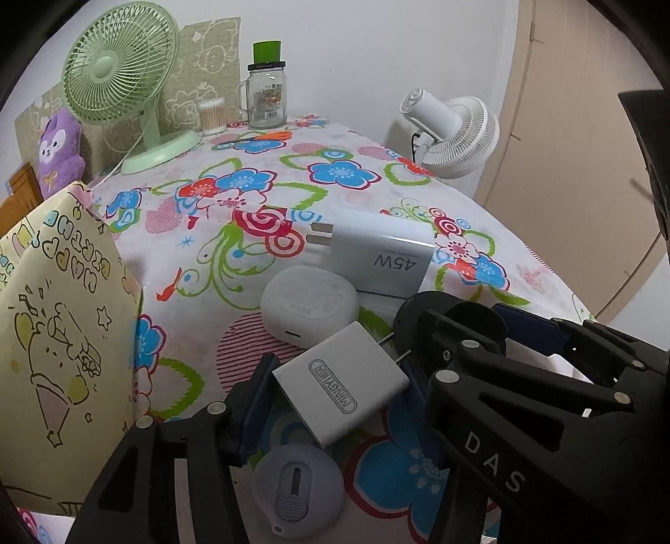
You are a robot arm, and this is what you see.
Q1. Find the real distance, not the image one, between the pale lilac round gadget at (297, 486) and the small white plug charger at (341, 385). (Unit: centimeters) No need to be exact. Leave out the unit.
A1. 5

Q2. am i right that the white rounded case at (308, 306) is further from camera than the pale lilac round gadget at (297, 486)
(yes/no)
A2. yes

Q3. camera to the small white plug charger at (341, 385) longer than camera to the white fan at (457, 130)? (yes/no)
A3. no

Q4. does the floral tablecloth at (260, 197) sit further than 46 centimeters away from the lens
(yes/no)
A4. no

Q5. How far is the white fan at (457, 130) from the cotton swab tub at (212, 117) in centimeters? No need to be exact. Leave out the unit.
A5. 60

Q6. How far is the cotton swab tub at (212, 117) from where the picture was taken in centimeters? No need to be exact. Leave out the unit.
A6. 38

